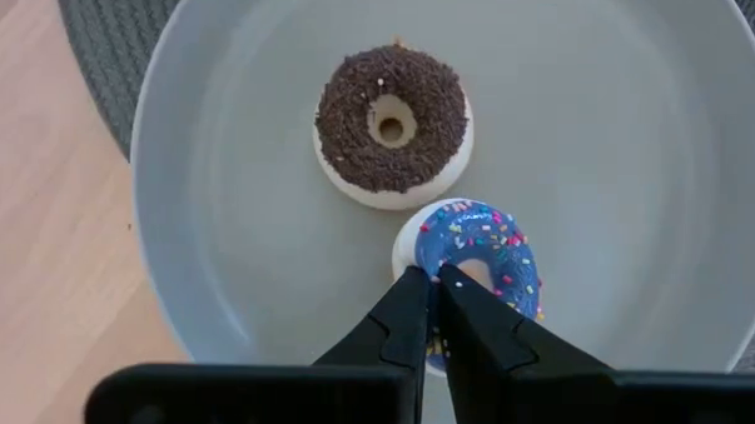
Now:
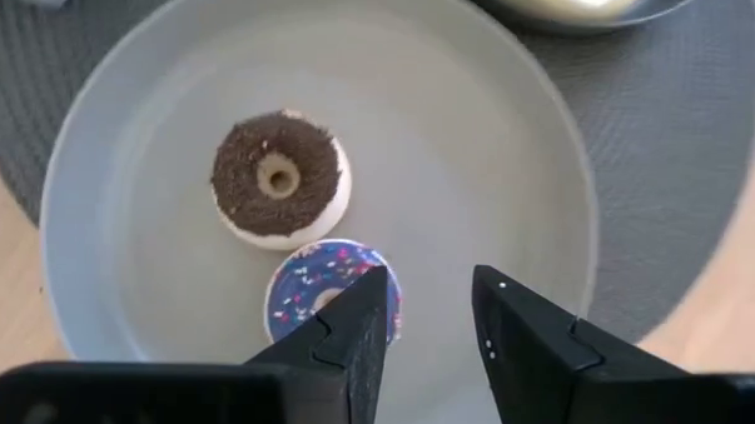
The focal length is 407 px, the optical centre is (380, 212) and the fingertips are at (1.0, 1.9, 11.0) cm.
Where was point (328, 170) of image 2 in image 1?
[454, 116]
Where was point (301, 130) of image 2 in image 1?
[422, 68]
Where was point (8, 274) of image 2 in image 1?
[98, 207]
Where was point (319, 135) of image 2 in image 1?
[443, 75]
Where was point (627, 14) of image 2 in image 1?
out of view
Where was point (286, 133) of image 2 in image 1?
[404, 70]
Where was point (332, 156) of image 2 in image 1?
[458, 100]
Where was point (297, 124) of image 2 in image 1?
[417, 60]
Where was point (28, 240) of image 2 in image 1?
[117, 172]
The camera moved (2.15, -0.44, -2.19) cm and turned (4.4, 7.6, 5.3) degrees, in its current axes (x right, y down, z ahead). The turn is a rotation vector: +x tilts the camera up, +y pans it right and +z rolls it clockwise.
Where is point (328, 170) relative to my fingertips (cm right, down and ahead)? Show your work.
Same point in image 1: (454, 116)
Lens distortion: small
Without the rotation = (454, 116) rotated by (-4.4, -7.6, -5.3) degrees = (391, 146)
Shift in x = 391 - 328 = 63 px
Pixels from centre = 391 - 380 = 11 px
Depth = (focal length * move right - pixels from centre * move ahead) / shift = (407 * 2.15 - 11 * (-2.19)) / 63 = (875.05 - (-24.09)) / 63 = 899.14 / 63 = 14.3 cm
Right of the camera = (x - centre x) * depth / focal length = (328 - 380) * 14.3 / 407 = -1.8 cm
Down from the camera = (y - centre y) * depth / focal length = (170 - 212) * 14.3 / 407 = -1.5 cm
Offset = (right, down, depth) - fingertips = (-1.8, -1.5, 14.3) - (1.0, 1.9, 11.0) = (-2.8, -3.4, 3.3) cm
Is that point where the fingertips would close? no
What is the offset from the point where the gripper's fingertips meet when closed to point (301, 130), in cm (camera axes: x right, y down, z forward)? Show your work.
Same point in image 1: (422, 68)
Lens distortion: small
Without the rotation = (422, 68) rotated by (-4.4, -7.6, -5.3) degrees = (356, 102)
Shift in x = 356 - 301 = 55 px
Pixels from centre = 356 - 380 = -24 px
Depth = (focal length * move right - pixels from centre * move ahead) / shift = (407 * 2.15 - (-24) * (-2.19)) / 55 = (875.05 - 52.56) / 55 = 822.49 / 55 = 15.0 cm
Right of the camera = (x - centre x) * depth / focal length = (301 - 380) * 15.0 / 407 = -2.9 cm
Down from the camera = (y - centre y) * depth / focal length = (130 - 212) * 15.0 / 407 = -3.0 cm
Offset = (right, down, depth) - fingertips = (-2.9, -3.0, 15.0) - (1.0, 1.9, 11.0) = (-3.9, -4.9, 4.0) cm
Is that point where the fingertips would close? no
